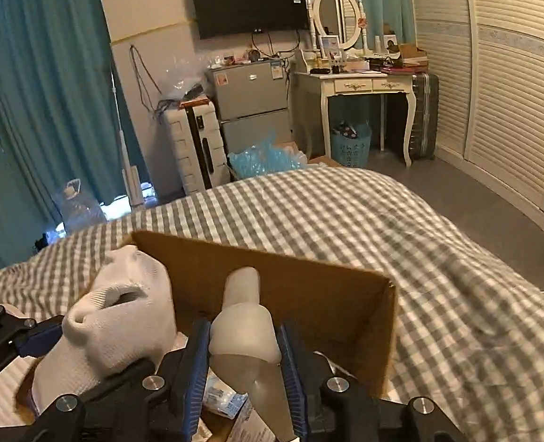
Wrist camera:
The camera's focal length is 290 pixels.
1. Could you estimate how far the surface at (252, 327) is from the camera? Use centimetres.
10.7 cm
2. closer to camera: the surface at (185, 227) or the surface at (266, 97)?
the surface at (185, 227)
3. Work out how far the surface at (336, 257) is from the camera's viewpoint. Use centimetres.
32.5 cm
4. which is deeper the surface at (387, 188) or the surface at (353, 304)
the surface at (387, 188)
